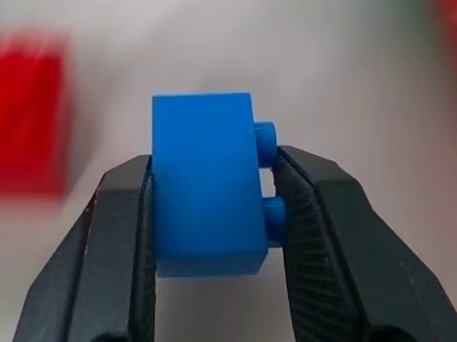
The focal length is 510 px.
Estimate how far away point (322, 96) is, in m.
0.13
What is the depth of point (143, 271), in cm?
6.6
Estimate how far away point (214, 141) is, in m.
0.10
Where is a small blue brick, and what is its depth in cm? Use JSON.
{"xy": [209, 186], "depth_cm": 9.1}
